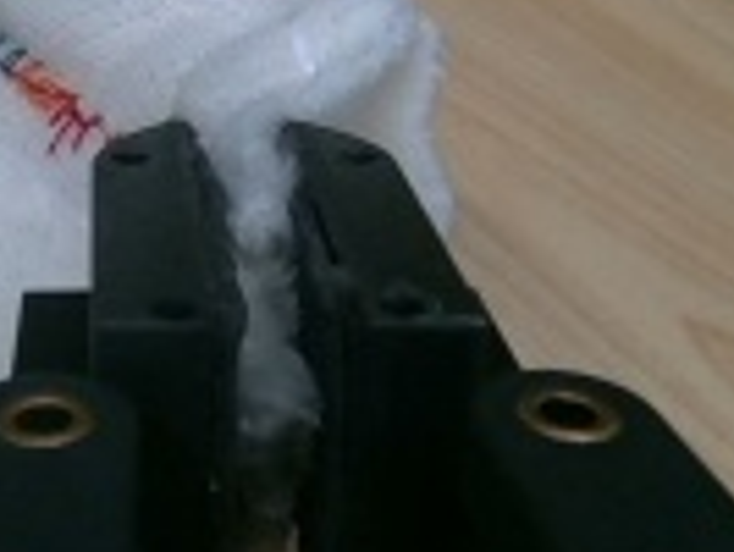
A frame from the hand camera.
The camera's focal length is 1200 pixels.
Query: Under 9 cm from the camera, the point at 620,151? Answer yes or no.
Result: no
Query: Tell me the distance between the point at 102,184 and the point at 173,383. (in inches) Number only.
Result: 0.8
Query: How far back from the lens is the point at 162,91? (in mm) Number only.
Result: 106
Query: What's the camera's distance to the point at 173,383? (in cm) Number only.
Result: 7.2
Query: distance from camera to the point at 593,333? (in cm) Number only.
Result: 17.5
